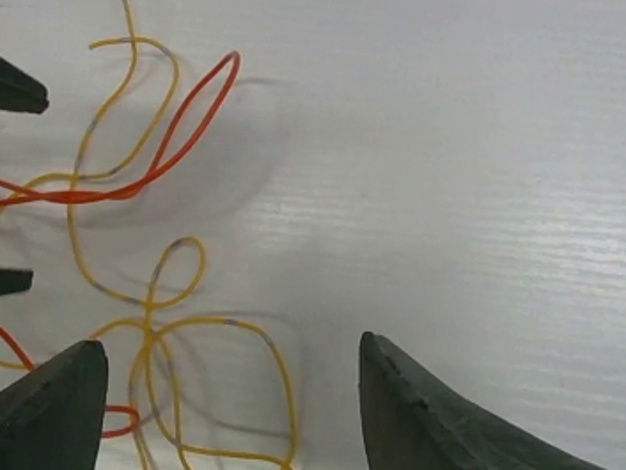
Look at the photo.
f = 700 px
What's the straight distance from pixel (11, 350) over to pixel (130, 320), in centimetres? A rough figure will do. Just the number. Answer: 4
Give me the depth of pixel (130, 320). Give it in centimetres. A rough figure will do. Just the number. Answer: 22
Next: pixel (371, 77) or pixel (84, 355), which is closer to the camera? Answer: pixel (84, 355)
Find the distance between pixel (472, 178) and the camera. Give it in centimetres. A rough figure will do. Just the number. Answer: 21
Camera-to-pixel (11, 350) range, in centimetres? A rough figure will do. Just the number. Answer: 23
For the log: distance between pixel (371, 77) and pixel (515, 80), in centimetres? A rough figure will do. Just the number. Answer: 4
